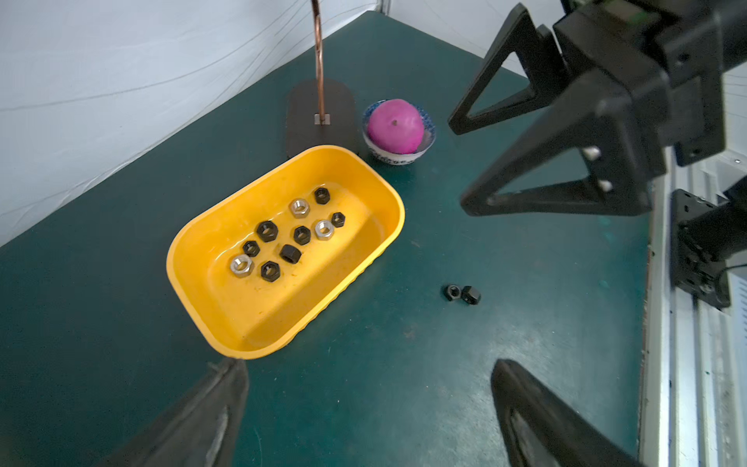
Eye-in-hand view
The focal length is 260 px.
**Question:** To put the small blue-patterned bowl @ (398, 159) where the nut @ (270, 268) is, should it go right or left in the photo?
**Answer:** left

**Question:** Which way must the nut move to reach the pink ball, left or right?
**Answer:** right

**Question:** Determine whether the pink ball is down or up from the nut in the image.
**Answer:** up

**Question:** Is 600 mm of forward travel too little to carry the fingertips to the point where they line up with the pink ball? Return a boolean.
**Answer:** false

